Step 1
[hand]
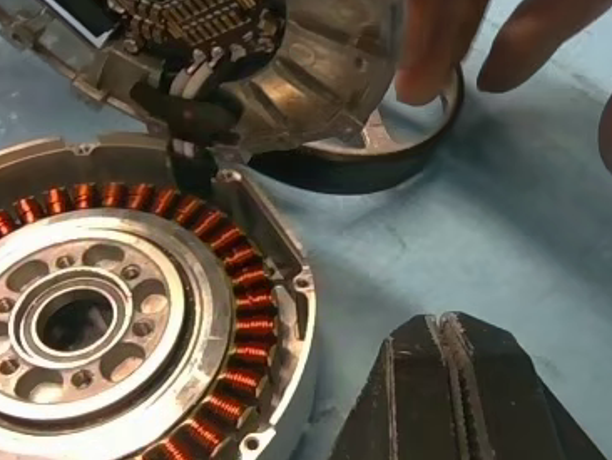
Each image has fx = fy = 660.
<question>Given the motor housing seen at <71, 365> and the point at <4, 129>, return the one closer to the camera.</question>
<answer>The motor housing seen at <71, 365></answer>
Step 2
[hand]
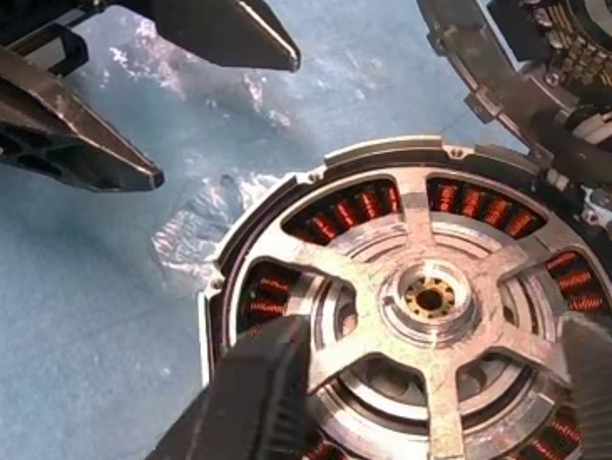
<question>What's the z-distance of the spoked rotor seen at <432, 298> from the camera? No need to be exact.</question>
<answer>Around 14 cm</answer>
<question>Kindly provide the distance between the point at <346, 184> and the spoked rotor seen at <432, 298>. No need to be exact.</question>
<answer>Around 4 cm</answer>
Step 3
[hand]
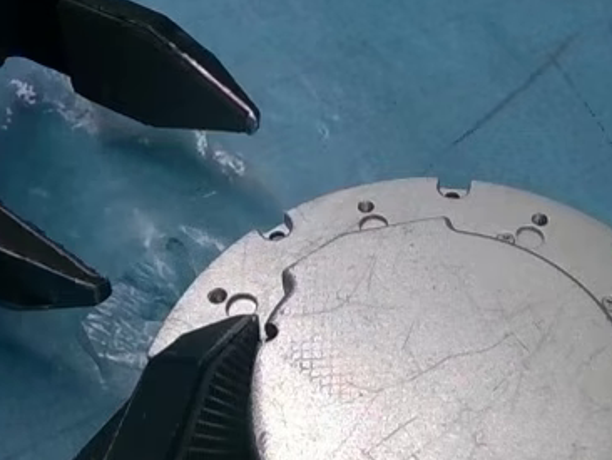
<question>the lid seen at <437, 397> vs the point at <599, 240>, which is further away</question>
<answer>The point at <599, 240></answer>
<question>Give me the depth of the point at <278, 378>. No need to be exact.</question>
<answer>Around 10 cm</answer>
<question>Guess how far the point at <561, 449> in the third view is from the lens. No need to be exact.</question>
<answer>Around 9 cm</answer>
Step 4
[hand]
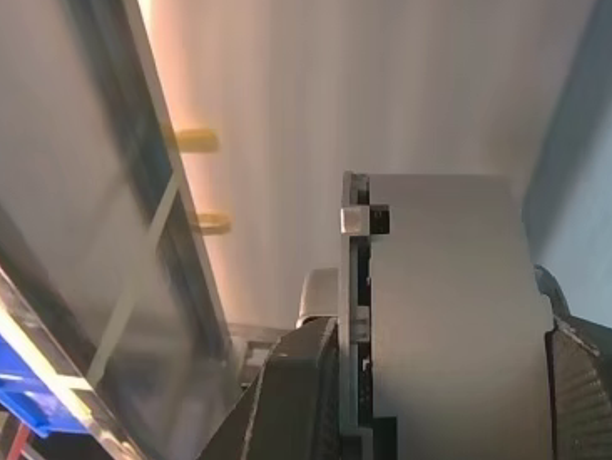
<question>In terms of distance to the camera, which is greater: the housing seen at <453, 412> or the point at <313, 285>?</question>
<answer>The point at <313, 285></answer>
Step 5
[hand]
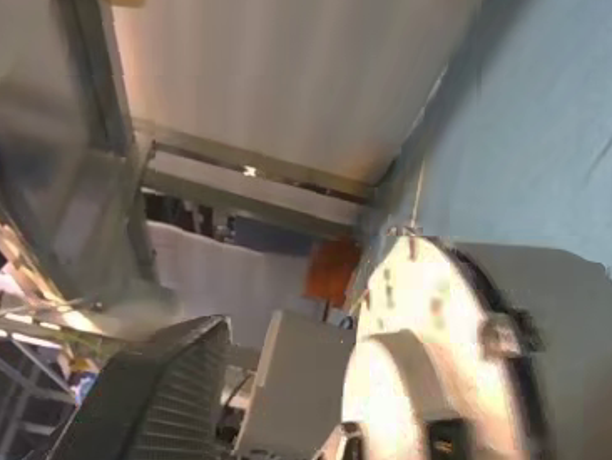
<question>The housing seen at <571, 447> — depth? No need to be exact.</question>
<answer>Around 8 cm</answer>
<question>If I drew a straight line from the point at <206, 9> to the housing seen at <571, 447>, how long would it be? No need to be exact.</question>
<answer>Around 77 cm</answer>
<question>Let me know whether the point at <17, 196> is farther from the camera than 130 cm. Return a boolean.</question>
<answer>False</answer>
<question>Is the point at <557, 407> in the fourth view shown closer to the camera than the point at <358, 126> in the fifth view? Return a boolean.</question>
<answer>True</answer>
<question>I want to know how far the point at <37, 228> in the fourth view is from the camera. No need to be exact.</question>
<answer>Around 48 cm</answer>
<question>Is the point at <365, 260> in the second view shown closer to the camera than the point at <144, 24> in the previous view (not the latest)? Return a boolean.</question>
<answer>True</answer>
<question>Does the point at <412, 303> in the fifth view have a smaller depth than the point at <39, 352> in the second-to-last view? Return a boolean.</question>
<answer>True</answer>
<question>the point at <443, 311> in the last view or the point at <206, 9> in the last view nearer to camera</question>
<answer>The point at <443, 311> in the last view</answer>
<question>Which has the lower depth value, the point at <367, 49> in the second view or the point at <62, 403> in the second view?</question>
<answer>The point at <62, 403> in the second view</answer>
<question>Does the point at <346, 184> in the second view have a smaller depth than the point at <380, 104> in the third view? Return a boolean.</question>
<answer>True</answer>
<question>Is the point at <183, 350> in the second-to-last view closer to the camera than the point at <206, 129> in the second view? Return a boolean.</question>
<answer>False</answer>
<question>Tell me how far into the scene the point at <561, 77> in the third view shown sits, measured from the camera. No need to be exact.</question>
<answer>Around 20 cm</answer>
